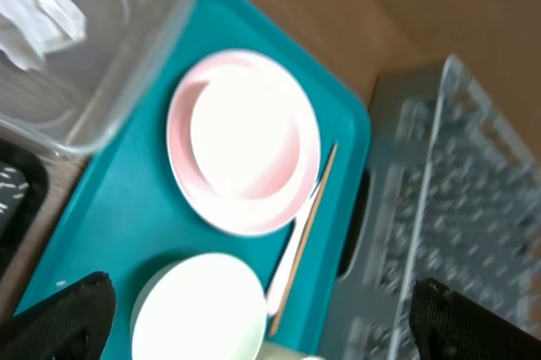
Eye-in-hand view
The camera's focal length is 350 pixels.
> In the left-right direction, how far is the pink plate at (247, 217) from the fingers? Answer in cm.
left by 1.7
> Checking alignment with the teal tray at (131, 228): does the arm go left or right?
left
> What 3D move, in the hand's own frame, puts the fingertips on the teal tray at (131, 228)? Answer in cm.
left by 11.2, down by 10.6 and forward by 17.3
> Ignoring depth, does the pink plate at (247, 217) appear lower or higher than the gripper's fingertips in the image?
Higher.
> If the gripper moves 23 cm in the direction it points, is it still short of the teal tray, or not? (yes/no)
No.
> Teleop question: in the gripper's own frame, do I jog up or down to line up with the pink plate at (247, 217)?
down
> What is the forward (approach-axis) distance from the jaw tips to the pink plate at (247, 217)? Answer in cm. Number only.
22.9
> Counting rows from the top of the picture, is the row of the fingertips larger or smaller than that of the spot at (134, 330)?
Smaller.
